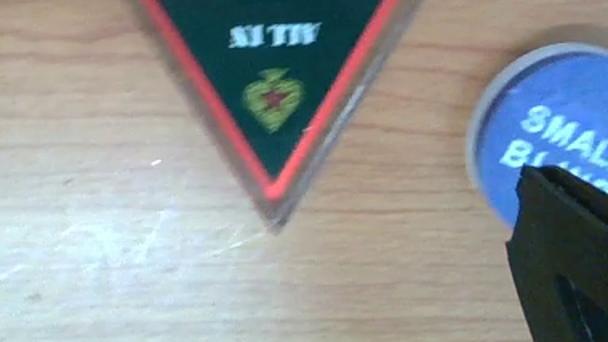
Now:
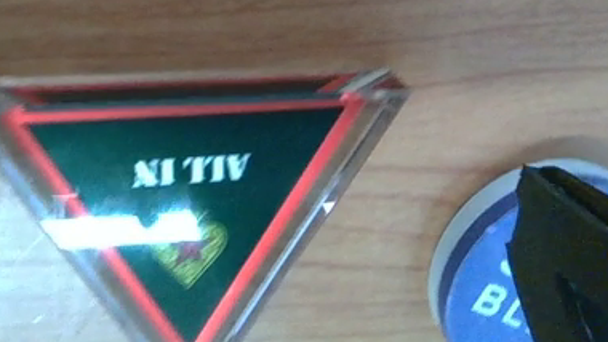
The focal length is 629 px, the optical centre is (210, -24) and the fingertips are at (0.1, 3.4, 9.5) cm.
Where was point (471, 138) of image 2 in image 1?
[495, 23]
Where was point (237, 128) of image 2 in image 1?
[310, 2]
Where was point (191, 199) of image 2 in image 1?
[274, 58]
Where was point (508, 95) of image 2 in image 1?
out of view
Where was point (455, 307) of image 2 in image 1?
[487, 159]
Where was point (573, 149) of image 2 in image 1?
[581, 35]
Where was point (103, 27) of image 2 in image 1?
out of view
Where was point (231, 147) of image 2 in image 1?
[305, 17]
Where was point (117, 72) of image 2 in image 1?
out of view
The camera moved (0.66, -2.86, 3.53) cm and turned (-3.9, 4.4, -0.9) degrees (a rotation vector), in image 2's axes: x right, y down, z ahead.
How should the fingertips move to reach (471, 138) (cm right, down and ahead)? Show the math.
Match in image 1: (495, 23)
Lens distortion: small
With the camera's turn undone = (495, 23) rotated by (3.9, -4.4, 0.9) degrees = (437, -17)
Disparity in y = -17 − 138 = -155 px
Pixels from centre = -17 − (-24) = 7 px
Depth = (focal length × move down − pixels from centre × move ahead) ÷ disparity = (629 × (-2.86) − 7 × 3.53) ÷ (-155) = (-1798.94 − 24.71) ÷ (-155) = -1823.65 ÷ (-155) = 11.8 cm
Right of the camera = (x − centre x) × depth ÷ focal length = (471 − 210) × 11.8 ÷ 629 = 4.9 cm
Down from the camera = (y − centre y) × depth ÷ focal length = (138 − (-24)) × 11.8 ÷ 629 = 3.0 cm
Offset = (right, down, depth) − fingertips = (4.9, 3.0, 11.8) − (0.1, 3.4, 9.5) = (4.8, -0.4, 2.3) cm
Between the fingers? no
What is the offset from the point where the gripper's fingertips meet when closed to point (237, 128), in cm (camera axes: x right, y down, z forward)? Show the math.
Match in image 1: (310, 2)
Lens distortion: small
With the camera's turn undone = (310, 2) rotated by (3.9, -4.4, 0.9) degrees = (261, -40)
Disparity in y = -40 − 128 = -168 px
Pixels from centre = -40 − (-24) = -16 px
Depth = (focal length × move down − pixels from centre × move ahead) ÷ disparity = (629 × (-2.86) − (-16) × 3.53) ÷ (-168) = (-1798.94 − (-56.48)) ÷ (-168) = -1742.46 ÷ (-168) = 10.4 cm
Right of the camera = (x − centre x) × depth ÷ focal length = (237 − 210) × 10.4 ÷ 629 = 0.4 cm
Down from the camera = (y − centre y) × depth ÷ focal length = (128 − (-24)) × 10.4 ÷ 629 = 2.5 cm
Offset = (right, down, depth) − fingertips = (0.4, 2.5, 10.4) − (0.1, 3.4, 9.5) = (0.3, -0.9, 0.9) cm
Between the fingers? maybe
